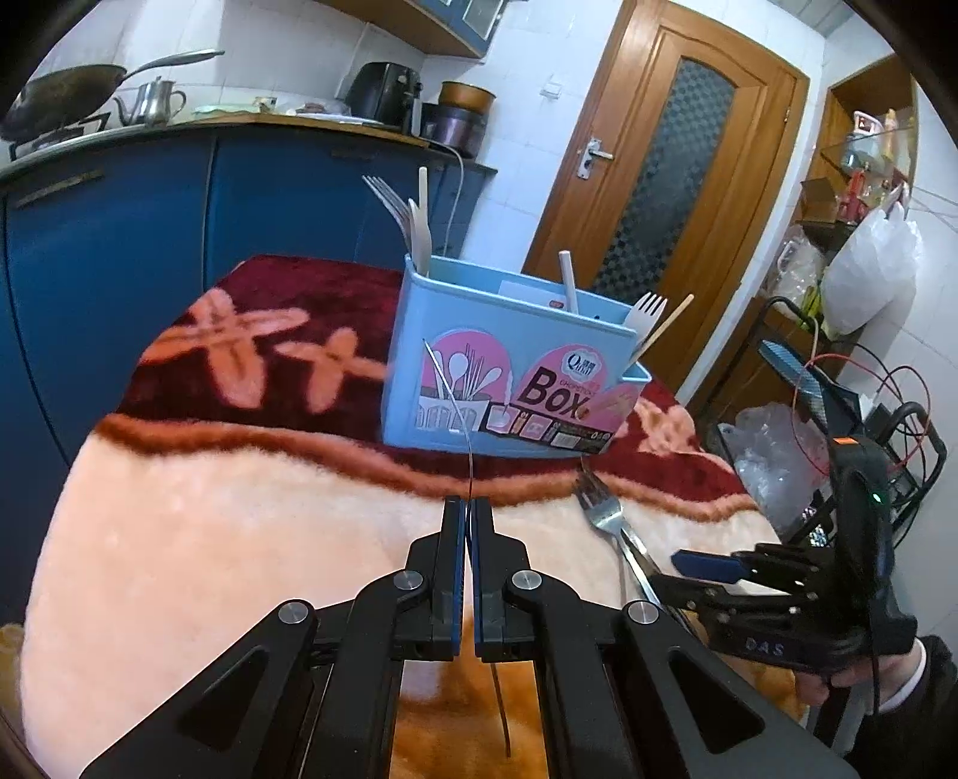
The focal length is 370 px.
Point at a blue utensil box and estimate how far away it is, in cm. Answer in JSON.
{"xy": [543, 380], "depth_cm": 22.4}
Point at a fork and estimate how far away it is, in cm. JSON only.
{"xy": [603, 509], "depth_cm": 23.1}
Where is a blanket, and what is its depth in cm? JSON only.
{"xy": [240, 482], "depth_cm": 16.9}
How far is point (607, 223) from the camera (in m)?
1.236
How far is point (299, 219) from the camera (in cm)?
66.2
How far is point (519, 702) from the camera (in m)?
0.128
